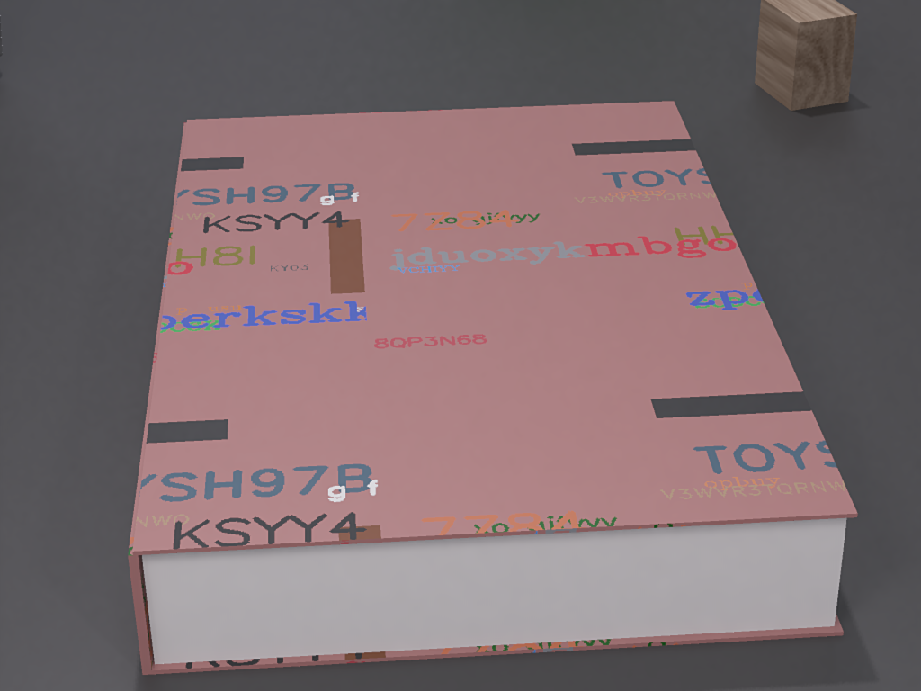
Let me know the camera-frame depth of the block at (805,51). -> From where the picture was taken, the block at (805,51) is about 25.0 inches away.
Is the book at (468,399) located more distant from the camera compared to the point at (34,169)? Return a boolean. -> false
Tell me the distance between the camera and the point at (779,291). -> The depth of the point at (779,291) is 21.0 inches.
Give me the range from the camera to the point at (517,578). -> The estimated depth of the point at (517,578) from the camera is 15.3 inches.
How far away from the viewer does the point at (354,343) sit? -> From where the picture was taken, the point at (354,343) is about 17.6 inches away.
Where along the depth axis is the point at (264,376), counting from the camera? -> The estimated depth of the point at (264,376) from the camera is 17.1 inches.
